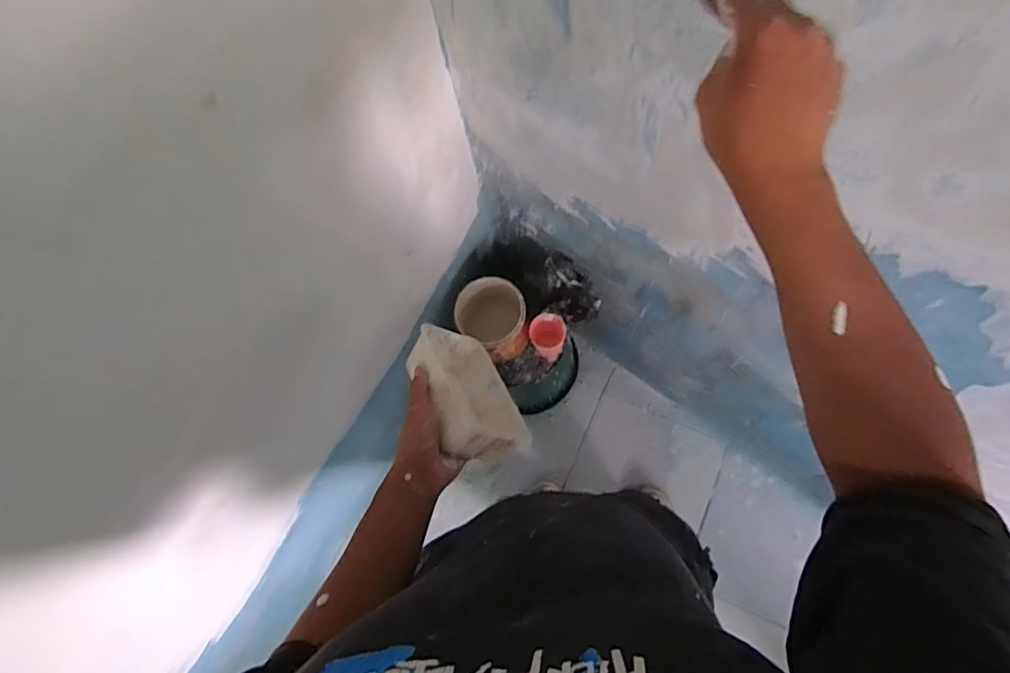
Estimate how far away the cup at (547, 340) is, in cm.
121.9
